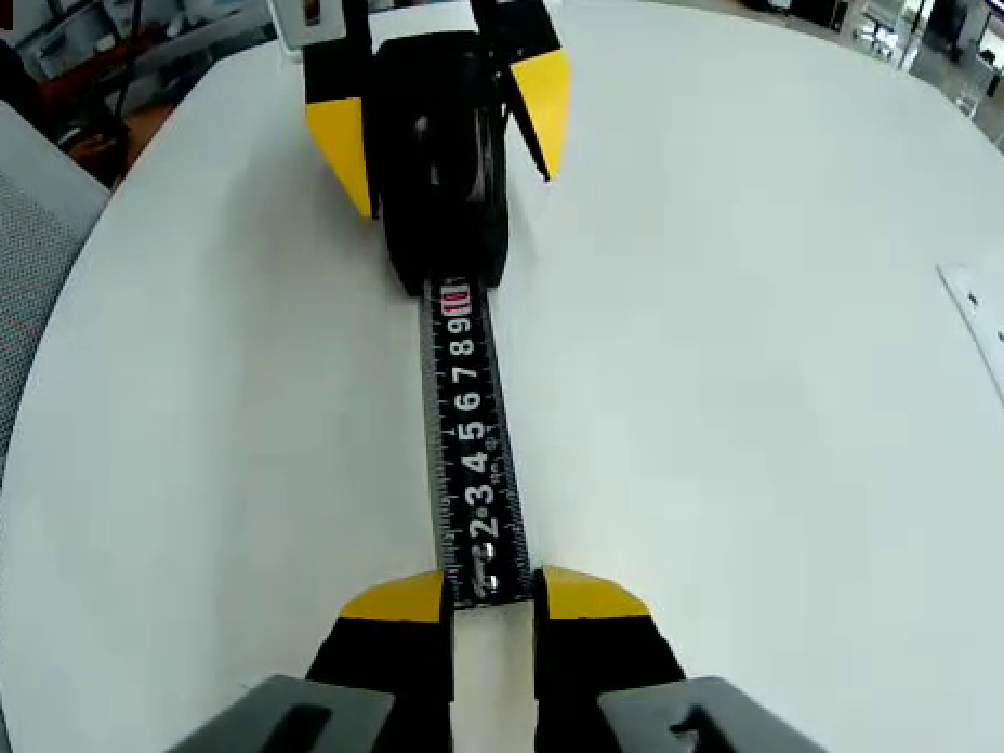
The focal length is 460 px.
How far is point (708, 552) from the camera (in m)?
0.12
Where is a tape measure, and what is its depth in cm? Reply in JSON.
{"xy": [483, 552], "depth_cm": 11.6}
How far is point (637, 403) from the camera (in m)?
0.15
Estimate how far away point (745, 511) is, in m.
0.13
